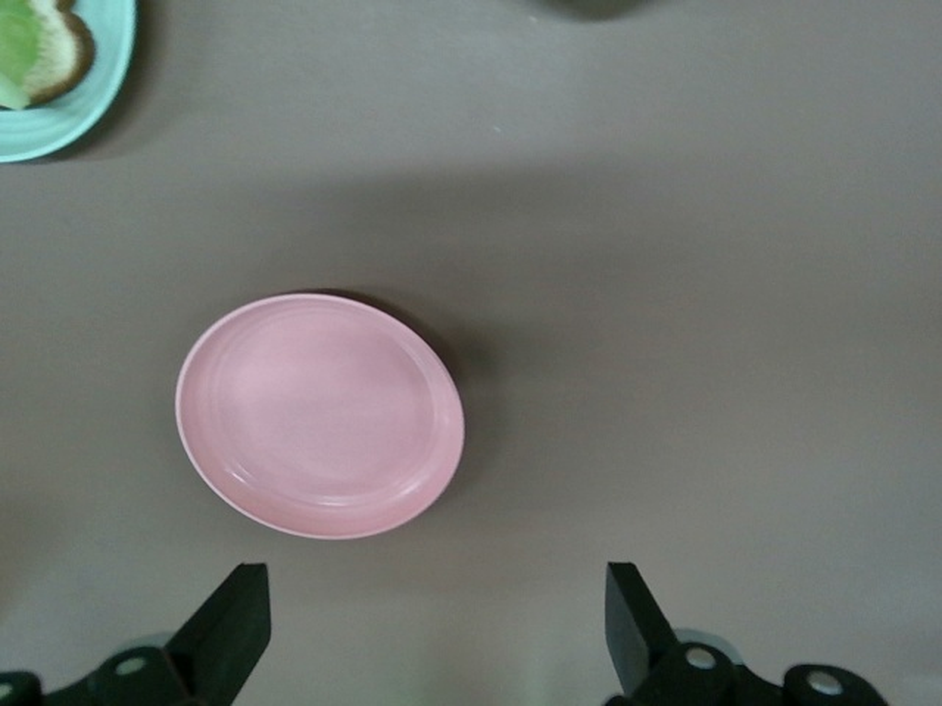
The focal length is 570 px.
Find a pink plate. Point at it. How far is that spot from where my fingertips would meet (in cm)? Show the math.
Where the fingertips would meet: at (439, 574), depth ≈ 16.4 cm
Pink plate: at (321, 419), depth ≈ 42.2 cm
Forward = object depth - fingertip depth = 42.2 - 16.4 = 25.8 cm
Right of the fingertips ≈ -10.4 cm
Down from the fingertips ≈ -1.7 cm
Total distance = sqrt(forward^2 + right^2 + down^2) = sqrt(25.8^2 + (-10.4)^2 + (-1.7)^2) = 27.9 cm
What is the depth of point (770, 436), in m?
0.444
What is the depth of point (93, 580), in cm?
48.3
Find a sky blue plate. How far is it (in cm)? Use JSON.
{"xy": [40, 131], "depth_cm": 32.3}
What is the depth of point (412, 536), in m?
0.475
